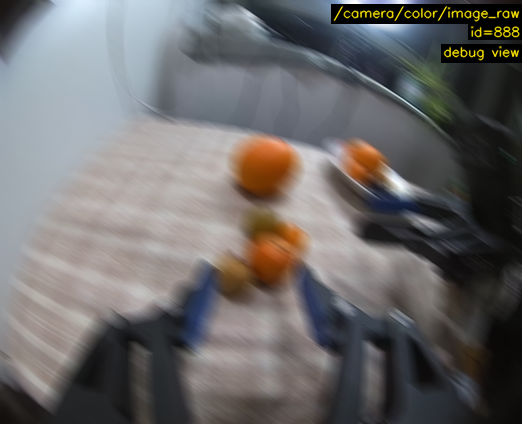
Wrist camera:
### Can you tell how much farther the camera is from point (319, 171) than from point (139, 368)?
Approx. 0.222 metres.

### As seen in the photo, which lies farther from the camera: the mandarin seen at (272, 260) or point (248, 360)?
The mandarin seen at (272, 260).

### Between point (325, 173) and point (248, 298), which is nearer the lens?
Point (248, 298).

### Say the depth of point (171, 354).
Approx. 0.050 metres.

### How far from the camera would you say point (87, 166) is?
Approx. 0.196 metres.

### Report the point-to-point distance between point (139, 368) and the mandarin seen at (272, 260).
Approx. 0.125 metres.

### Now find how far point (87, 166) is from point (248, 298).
Approx. 0.267 metres.

